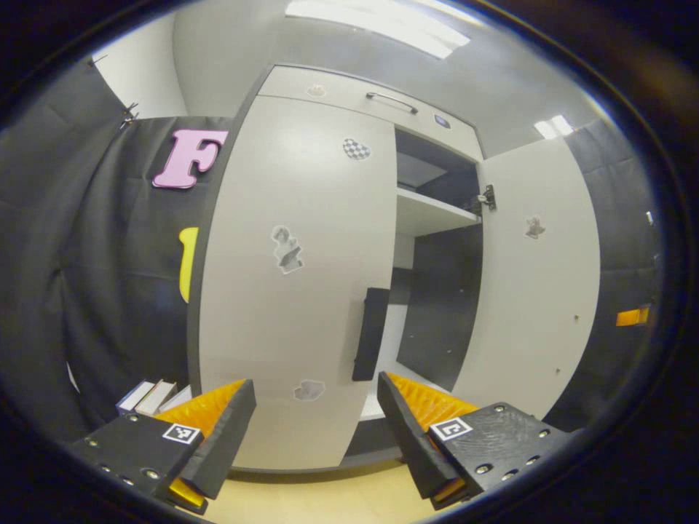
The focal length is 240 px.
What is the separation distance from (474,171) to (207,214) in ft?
1.99

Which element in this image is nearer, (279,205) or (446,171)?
(279,205)

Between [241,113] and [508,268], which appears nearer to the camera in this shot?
[241,113]

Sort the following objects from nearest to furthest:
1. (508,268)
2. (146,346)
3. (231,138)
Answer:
(231,138) < (508,268) < (146,346)

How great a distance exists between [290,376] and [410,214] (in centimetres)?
45.5

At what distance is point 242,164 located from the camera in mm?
280

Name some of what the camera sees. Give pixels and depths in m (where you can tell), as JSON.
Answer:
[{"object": "pale grey shoe cabinet", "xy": [357, 87]}, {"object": "shelves", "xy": [429, 215], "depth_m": 0.513}, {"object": "wooden table", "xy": [313, 502]}, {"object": "dark vertical handle", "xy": [370, 333], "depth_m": 0.304}]

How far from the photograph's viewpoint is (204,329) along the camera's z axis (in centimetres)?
25.5

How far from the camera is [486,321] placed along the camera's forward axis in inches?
16.94

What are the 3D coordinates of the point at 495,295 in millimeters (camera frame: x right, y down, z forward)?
(316, 77, 423)

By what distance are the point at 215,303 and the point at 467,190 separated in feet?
2.05

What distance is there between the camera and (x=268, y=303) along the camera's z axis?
29.0 centimetres

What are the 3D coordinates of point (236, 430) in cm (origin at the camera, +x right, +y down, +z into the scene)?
(-5.7, 10.8, 8.5)

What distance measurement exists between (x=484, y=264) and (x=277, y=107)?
0.55 m

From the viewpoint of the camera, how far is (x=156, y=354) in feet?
1.94

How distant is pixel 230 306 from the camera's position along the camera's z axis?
0.27 meters

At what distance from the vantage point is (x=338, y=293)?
328mm

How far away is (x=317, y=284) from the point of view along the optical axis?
317mm
